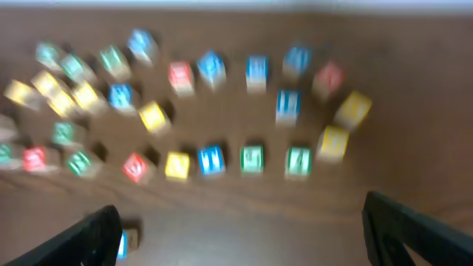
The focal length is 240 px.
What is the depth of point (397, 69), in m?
0.37
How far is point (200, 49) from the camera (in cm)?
40.3
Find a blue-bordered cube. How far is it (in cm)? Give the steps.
Pixel: (211, 155)
Endpoints: (208, 147), (214, 175)
Span in pixels = sqrt((214 - 208)^2 + (175 - 147)^2) = 29 px
Actual span ≈ 3.8 cm
Depth = focal length * actual span / span in pixels = 240 * 3.8 / 29 = 31.4 cm
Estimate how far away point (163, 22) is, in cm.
42.3
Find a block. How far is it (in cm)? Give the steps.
Pixel: (350, 114)
Endpoints: (342, 103), (363, 119)
Span in pixels = sqrt((363 - 342)^2 + (119 - 103)^2) = 26 px
Actual span ≈ 3.5 cm
Depth = focal length * actual span / span in pixels = 240 * 3.5 / 26 = 32.3 cm
